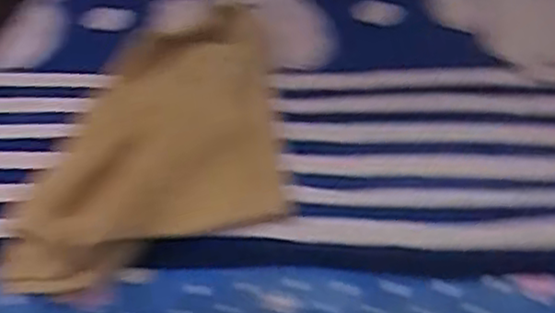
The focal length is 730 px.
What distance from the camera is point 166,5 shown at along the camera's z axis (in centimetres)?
161.0

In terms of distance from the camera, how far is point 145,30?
4.642 feet

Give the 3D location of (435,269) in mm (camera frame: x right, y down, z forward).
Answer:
(214, 152, 987)

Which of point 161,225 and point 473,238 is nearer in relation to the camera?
point 473,238

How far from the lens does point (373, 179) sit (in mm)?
1129

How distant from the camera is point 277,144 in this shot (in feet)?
3.803

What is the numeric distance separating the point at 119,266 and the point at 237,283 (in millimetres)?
161

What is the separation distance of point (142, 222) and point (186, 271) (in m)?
0.130

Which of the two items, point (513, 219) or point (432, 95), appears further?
point (432, 95)

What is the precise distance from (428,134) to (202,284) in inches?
18.03

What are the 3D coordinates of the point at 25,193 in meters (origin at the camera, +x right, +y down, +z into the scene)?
(-0.397, 0.059, 1.169)

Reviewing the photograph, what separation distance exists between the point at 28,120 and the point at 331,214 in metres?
0.627

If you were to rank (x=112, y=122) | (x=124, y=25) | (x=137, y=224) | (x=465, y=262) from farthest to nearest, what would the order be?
(x=124, y=25)
(x=112, y=122)
(x=137, y=224)
(x=465, y=262)

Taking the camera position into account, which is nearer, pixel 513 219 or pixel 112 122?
pixel 513 219

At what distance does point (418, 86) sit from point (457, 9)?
1.014 feet

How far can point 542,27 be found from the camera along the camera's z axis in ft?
4.939

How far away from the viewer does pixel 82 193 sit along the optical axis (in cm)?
106.4

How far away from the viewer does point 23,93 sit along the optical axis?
1.359 meters

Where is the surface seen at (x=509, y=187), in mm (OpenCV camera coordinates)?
(341, 45, 1070)

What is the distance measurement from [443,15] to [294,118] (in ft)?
1.552

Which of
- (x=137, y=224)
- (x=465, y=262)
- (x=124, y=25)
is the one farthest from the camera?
(x=124, y=25)

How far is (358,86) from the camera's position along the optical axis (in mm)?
1319

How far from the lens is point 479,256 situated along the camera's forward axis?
0.984 m
